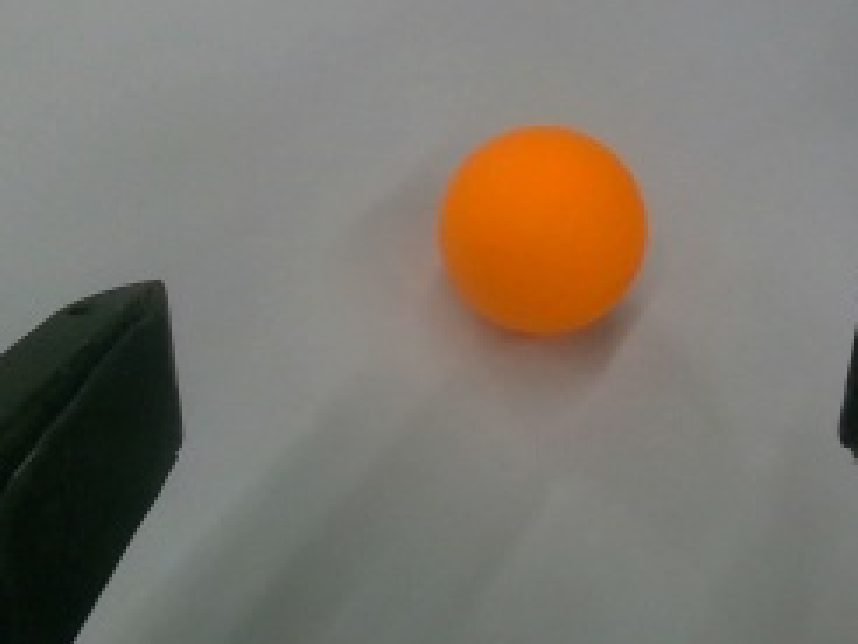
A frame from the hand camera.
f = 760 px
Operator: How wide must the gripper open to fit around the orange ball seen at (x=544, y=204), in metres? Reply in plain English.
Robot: A gripper closing on the orange ball seen at (x=544, y=204) needs an opening of about 0.038 m.
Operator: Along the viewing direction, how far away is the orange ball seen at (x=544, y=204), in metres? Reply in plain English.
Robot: The orange ball seen at (x=544, y=204) appears at a camera distance of 0.132 m.
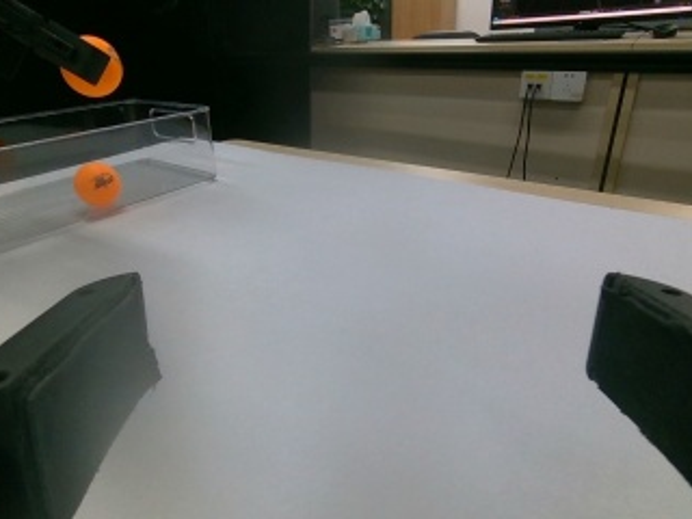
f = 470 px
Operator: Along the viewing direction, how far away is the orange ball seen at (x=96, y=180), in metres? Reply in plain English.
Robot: The orange ball seen at (x=96, y=180) appears at a camera distance of 0.405 m.
